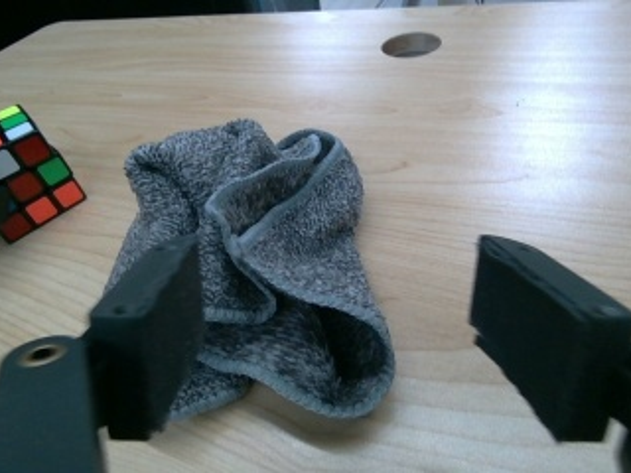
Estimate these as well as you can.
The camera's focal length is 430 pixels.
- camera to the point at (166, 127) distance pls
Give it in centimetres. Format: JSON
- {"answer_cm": 34.0}
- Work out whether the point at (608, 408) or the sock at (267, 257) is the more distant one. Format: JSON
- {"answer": "sock at (267, 257)"}
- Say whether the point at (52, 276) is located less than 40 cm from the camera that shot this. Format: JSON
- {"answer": true}
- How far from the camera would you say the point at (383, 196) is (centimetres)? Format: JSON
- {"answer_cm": 24.4}
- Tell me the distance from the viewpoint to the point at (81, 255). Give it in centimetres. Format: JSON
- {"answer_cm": 25.2}
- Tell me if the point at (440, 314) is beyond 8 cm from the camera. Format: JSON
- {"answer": true}
